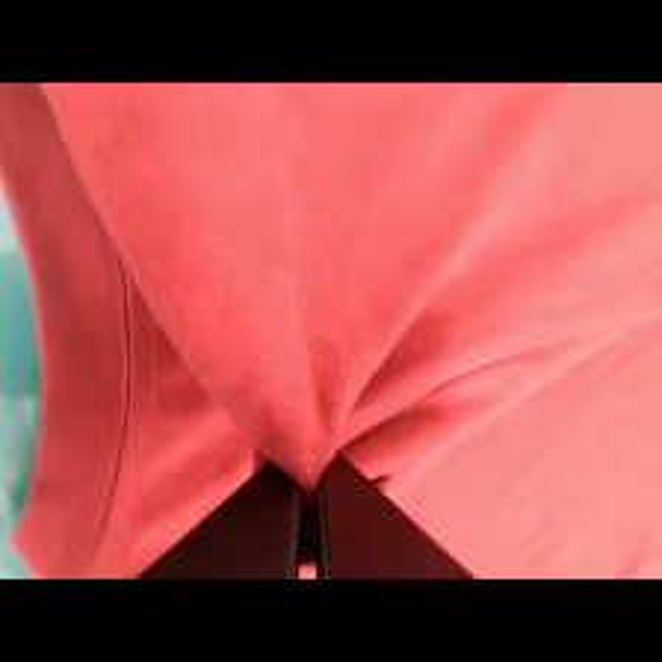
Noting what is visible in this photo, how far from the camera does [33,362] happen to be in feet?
0.60

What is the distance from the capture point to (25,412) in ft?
0.62

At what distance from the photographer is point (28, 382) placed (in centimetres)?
18.6

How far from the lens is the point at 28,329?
0.18m

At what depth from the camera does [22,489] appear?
0.20m
